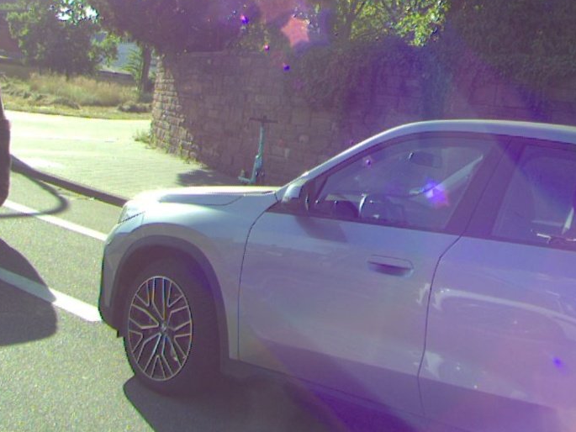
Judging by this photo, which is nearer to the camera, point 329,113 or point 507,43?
point 507,43

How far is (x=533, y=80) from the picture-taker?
10.7 m

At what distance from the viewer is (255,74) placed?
1588 cm

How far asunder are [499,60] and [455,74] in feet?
2.35

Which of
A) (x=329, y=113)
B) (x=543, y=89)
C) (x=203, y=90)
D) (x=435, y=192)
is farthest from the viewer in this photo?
(x=203, y=90)

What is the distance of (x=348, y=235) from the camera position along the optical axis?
3.78 metres

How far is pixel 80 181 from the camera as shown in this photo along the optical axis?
13.5 metres

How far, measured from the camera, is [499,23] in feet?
38.1

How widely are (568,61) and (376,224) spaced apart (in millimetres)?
7645

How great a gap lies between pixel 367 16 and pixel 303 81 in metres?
35.7

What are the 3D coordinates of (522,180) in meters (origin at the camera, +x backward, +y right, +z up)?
(-3.45, 0.99, 0.15)

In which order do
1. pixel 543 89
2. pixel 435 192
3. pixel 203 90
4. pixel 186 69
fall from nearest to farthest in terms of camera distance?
pixel 435 192 < pixel 543 89 < pixel 203 90 < pixel 186 69

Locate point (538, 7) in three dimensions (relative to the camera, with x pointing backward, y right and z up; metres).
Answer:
(-11.27, 3.52, 2.80)

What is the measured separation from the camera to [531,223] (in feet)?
11.8

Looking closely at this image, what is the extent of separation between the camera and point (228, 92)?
1685 cm

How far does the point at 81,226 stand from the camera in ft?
32.2

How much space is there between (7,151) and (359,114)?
21.3 feet

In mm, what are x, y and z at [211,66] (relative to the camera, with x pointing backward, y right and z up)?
(-17654, -1640, 3091)

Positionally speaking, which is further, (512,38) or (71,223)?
(512,38)

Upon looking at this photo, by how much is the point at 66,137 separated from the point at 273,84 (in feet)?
30.5

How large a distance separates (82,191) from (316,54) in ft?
14.3

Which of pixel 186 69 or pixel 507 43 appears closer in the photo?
pixel 507 43

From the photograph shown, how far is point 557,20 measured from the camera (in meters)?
10.9
